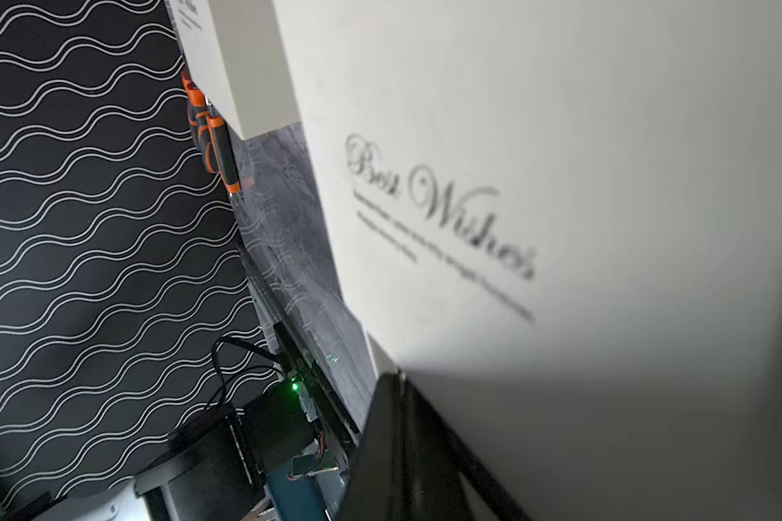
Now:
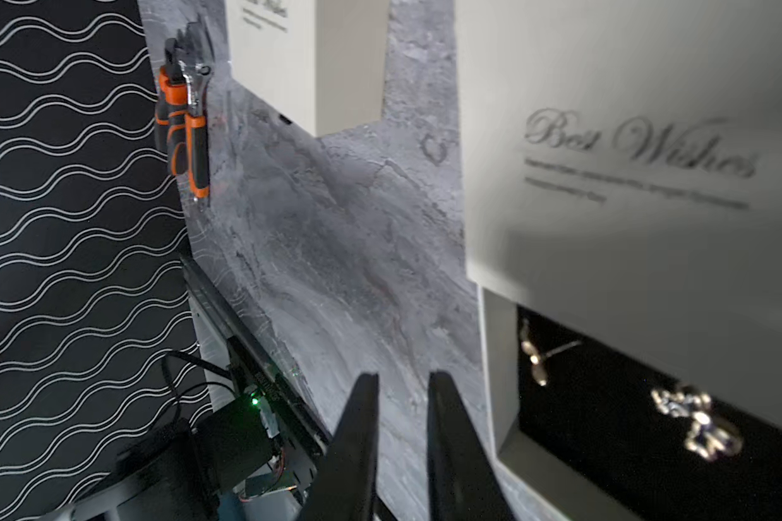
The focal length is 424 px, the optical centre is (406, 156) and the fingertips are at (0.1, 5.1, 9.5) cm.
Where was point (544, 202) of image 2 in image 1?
[373, 245]
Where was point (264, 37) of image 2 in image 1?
[193, 36]
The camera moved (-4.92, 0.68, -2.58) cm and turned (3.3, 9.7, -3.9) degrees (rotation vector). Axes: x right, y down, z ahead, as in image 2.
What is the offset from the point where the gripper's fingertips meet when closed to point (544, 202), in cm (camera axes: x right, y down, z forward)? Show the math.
Match in image 1: (373, 245)
Lens distortion: small
Corrected for the turn = (373, 245) rotated by (-3.3, -9.7, 3.9) degrees = (291, 269)
Parallax in x = 291 - 544 = -253 px
Pixels from centre = 291 - 406 = -115 px
Depth = (focal length · move right - pixels from centre · move ahead) / parallax = (424 · (-4.92) - (-115) · (-2.58)) / (-253) = (-2086.08 - 296.7) / (-253) = -2382.78 / (-253) = 9.4 cm
Right of the camera = (x - centre x) · depth / focal length = (544 - 406) · 9.4 / 424 = 3.1 cm
Down from the camera = (y - centre y) · depth / focal length = (202 - 156) · 9.4 / 424 = 1.0 cm
Offset = (right, down, depth) - fingertips = (3.1, 1.0, 9.4) - (0.1, 5.1, 9.5) = (3.0, -4.1, -0.1) cm
Would closing now pinch that exact spot? no
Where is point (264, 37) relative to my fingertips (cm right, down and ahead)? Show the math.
Match in image 1: (193, 36)
Lens distortion: small
Corrected for the turn = (193, 36) rotated by (-3.3, -9.7, 3.9) degrees = (108, 33)
Parallax in x = 108 - 264 = -156 px
Pixels from centre = 108 - 406 = -298 px
Depth = (focal length · move right - pixels from centre · move ahead) / parallax = (424 · (-4.92) - (-298) · (-2.58)) / (-156) = (-2086.08 - 768.84) / (-156) = -2854.92 / (-156) = 18.3 cm
Right of the camera ≈ -6.1 cm
Down from the camera ≈ -4.8 cm
Offset = (right, down, depth) - fingertips = (-6.1, -4.8, 18.3) - (0.1, 5.1, 9.5) = (-6.2, -9.9, 8.8) cm
Would closing now pinch that exact spot? no
